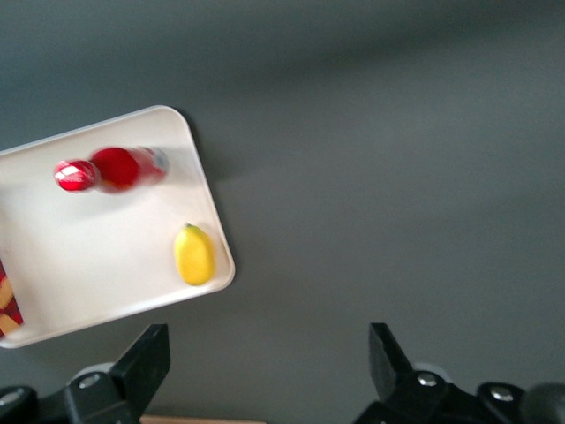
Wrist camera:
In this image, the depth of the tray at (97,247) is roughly 48 centimetres.
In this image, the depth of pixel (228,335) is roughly 51 centimetres.
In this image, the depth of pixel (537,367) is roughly 55 centimetres.
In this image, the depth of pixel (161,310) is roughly 50 centimetres.
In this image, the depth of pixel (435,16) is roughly 45 centimetres.
